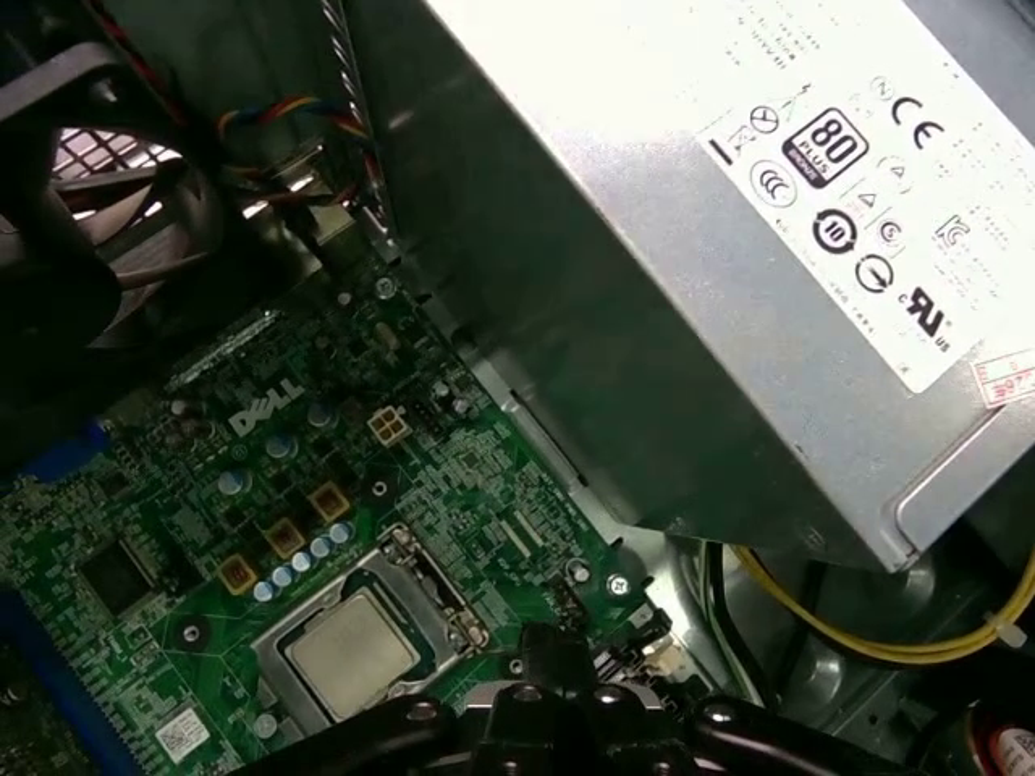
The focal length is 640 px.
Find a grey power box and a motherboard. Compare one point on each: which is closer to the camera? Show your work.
Grey power box: pixel (728, 230), depth ≈ 9.1 cm
Motherboard: pixel (308, 532), depth ≈ 21.4 cm
Comparison: 9.1 < 21.4
Closer to the camera: grey power box
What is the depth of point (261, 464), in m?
0.216
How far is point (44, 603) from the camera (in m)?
0.203
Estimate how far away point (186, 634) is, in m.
0.206
